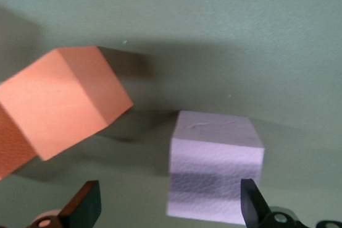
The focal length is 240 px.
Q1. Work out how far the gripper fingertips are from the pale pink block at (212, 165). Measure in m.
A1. 0.032

